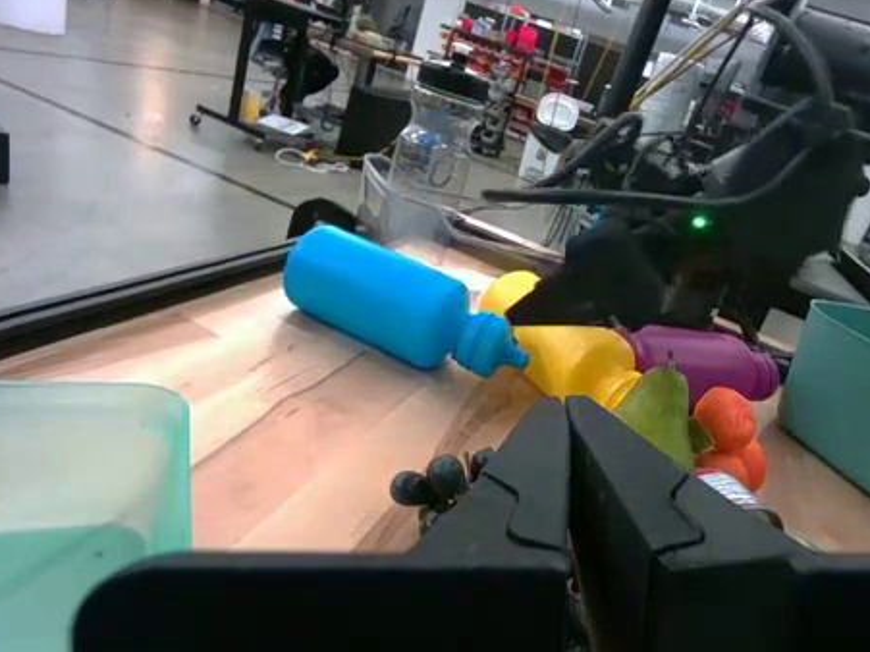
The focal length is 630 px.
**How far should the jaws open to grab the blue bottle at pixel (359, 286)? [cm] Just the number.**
7.1

